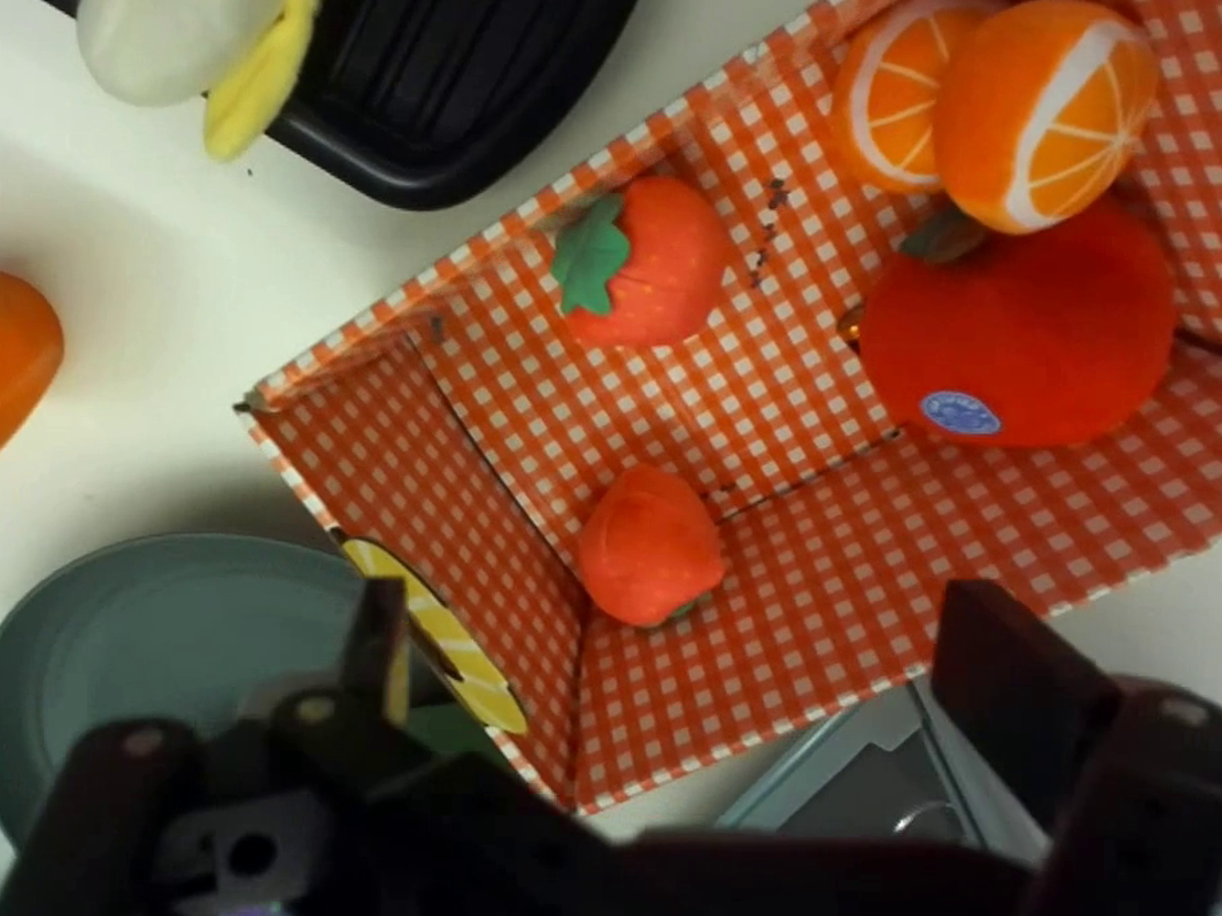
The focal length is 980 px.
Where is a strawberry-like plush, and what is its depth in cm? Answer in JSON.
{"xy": [643, 256], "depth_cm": 29.6}
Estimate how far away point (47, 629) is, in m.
0.424
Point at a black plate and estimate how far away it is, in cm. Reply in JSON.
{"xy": [440, 78], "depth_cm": 33.3}
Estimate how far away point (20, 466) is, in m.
0.414
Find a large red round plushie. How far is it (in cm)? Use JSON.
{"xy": [1018, 333], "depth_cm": 26.8}
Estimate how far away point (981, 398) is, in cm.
28.0
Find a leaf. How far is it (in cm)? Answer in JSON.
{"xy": [589, 256], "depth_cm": 30.2}
